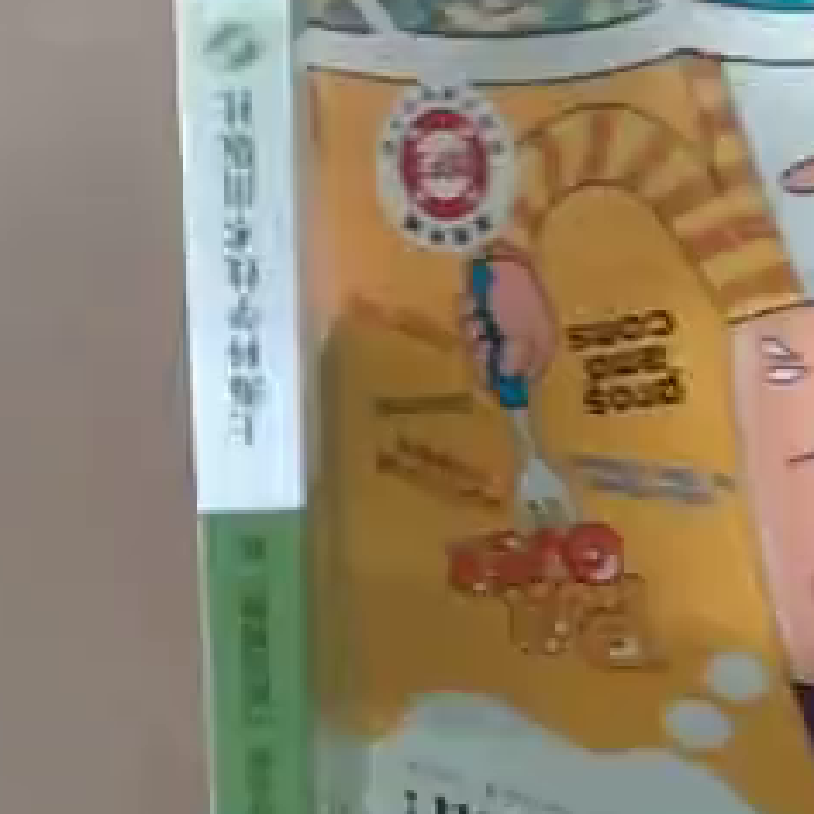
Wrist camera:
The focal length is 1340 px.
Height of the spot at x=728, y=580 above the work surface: 2.6 cm
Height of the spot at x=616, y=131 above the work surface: 2.6 cm
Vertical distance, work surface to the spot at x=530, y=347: 2.7 cm
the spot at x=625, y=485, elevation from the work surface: 2.6 cm
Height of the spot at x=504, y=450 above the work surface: 2.6 cm
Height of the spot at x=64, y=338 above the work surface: 0.0 cm
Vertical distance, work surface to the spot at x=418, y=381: 2.7 cm
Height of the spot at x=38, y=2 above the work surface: 0.0 cm
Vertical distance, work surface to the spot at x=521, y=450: 2.7 cm
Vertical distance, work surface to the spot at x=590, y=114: 2.7 cm
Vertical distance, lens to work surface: 22.5 cm
